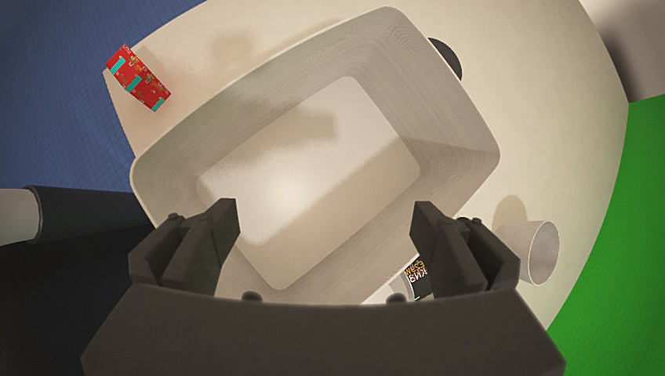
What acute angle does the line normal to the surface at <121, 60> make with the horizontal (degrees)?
90°
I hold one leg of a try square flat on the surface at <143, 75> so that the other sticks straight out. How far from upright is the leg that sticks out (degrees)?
89°
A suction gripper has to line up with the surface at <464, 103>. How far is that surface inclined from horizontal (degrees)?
90°
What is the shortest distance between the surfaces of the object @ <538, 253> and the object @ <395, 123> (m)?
0.160 meters
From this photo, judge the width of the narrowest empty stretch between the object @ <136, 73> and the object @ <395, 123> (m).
0.106 meters
